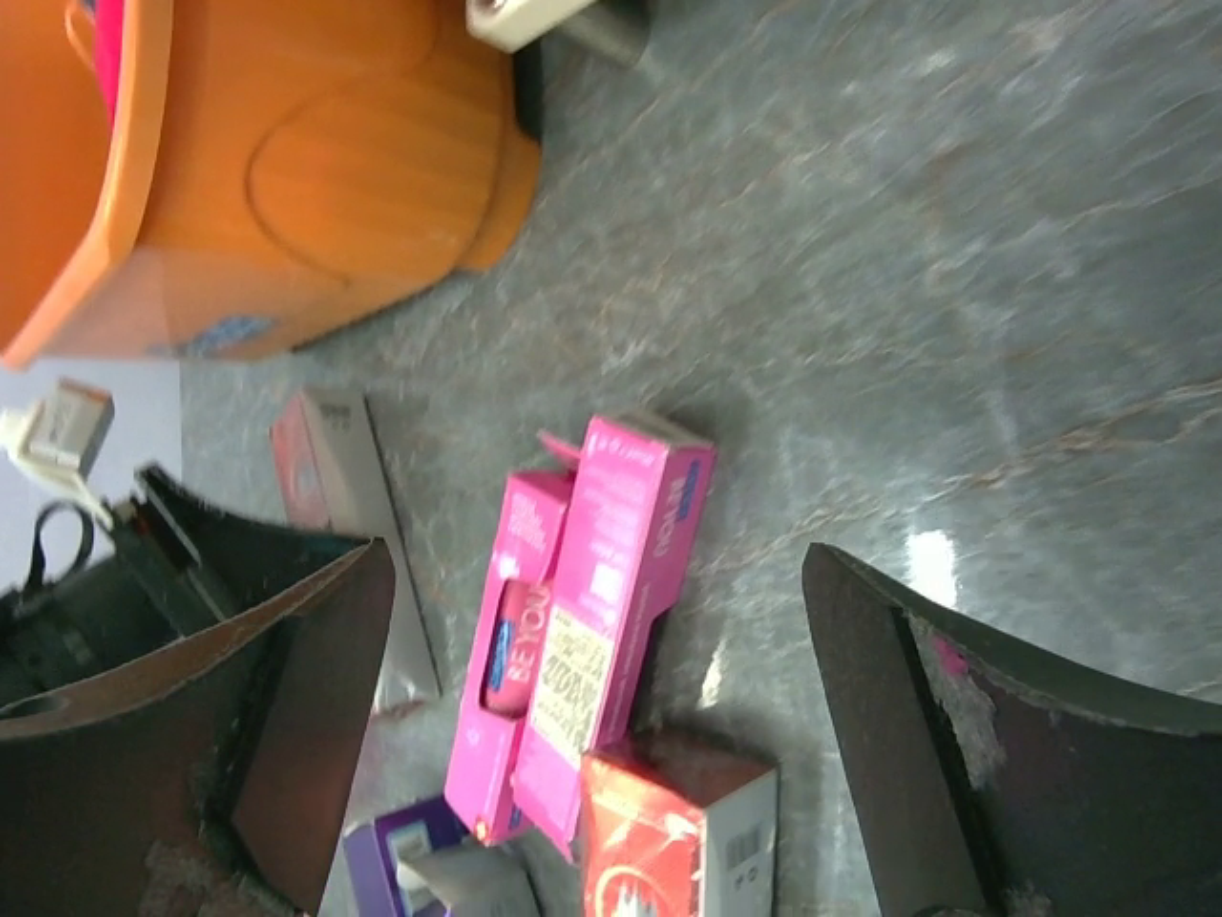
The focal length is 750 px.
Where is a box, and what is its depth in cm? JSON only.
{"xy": [680, 812], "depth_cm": 22.9}
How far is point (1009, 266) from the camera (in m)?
0.203
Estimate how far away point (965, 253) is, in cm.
21.1
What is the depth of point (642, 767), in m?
0.251
